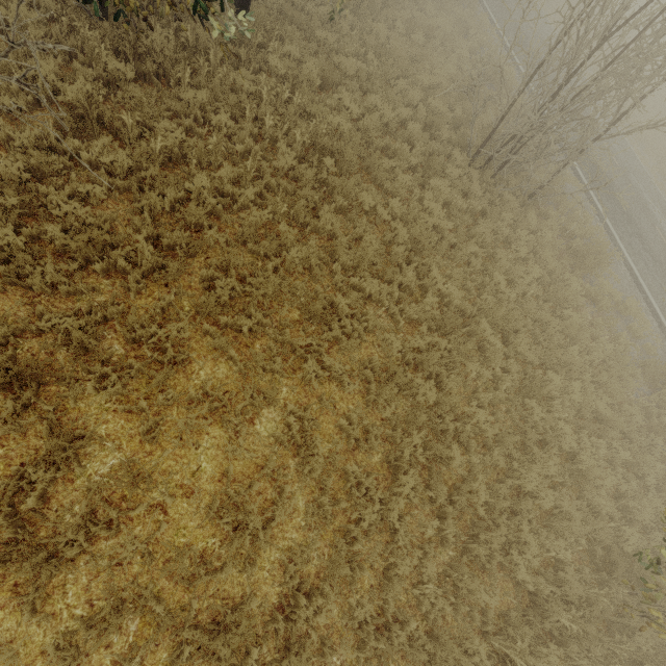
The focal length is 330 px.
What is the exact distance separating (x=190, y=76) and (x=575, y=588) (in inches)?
507

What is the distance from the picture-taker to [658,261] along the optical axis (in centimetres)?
1310

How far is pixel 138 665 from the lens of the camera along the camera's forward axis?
11.2 ft

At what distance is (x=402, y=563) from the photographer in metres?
5.00

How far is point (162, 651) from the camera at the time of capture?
391 cm

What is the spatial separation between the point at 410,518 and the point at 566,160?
9977mm

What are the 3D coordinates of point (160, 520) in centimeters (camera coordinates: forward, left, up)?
(436, 226, -246)

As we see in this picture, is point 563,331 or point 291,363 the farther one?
point 563,331

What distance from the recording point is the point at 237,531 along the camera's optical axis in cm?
439

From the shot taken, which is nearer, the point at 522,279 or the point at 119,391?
the point at 119,391

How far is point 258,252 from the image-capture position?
6402mm

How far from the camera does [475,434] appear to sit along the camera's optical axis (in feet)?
22.0

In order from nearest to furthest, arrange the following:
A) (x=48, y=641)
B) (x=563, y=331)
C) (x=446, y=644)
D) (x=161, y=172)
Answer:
(x=48, y=641) < (x=446, y=644) < (x=161, y=172) < (x=563, y=331)

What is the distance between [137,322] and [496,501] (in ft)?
22.2

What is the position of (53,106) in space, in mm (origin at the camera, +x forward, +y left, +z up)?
(6023, 5054, 4094)

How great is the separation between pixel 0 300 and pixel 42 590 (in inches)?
145

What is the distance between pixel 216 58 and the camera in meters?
7.40

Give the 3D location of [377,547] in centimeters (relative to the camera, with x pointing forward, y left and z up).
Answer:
(519, -69, -335)

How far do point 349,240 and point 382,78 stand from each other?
5.94m

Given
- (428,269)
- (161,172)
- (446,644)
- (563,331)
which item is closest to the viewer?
(446,644)

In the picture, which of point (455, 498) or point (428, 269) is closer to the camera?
point (455, 498)

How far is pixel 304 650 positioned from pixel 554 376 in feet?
24.1

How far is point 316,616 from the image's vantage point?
14.5ft
